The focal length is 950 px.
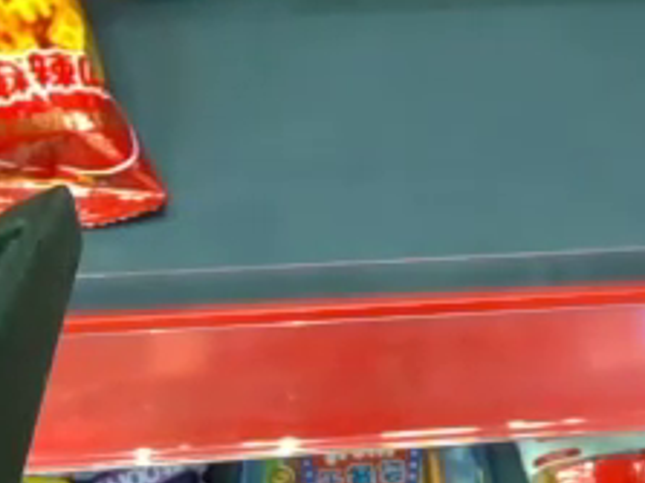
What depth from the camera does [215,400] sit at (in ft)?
0.80

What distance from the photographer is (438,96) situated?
0.30 metres

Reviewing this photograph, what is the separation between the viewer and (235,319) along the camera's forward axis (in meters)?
0.24

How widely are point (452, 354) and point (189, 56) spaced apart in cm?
14.4

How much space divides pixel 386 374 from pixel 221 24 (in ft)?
0.50

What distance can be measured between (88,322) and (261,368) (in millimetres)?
44

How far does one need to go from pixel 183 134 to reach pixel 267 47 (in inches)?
2.04

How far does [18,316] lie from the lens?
0.11 m

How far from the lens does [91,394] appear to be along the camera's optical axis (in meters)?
0.24

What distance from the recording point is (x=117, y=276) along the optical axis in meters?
0.25

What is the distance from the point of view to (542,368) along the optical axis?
0.24 metres

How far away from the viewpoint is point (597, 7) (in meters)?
0.33

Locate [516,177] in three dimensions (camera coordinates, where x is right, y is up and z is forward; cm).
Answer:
(5.5, 1.8, 26.5)

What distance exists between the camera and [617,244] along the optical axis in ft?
0.80

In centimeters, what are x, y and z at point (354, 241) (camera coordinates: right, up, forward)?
(0.9, 0.0, 24.8)

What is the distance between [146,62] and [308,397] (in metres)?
0.14

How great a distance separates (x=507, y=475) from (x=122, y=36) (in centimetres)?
40.7

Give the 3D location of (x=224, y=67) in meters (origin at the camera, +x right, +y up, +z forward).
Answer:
(-0.032, 0.056, 0.313)
